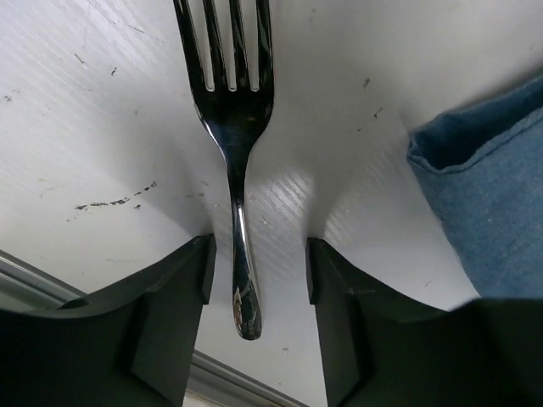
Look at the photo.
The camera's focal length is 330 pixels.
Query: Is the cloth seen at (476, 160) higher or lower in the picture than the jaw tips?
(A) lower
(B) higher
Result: B
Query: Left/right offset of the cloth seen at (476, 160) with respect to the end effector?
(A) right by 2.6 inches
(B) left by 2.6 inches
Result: A
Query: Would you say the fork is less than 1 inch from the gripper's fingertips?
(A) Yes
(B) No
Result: B
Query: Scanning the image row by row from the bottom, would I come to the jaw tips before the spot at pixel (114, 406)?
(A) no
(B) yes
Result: A
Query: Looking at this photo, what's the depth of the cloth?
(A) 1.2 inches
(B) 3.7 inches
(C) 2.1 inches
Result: B
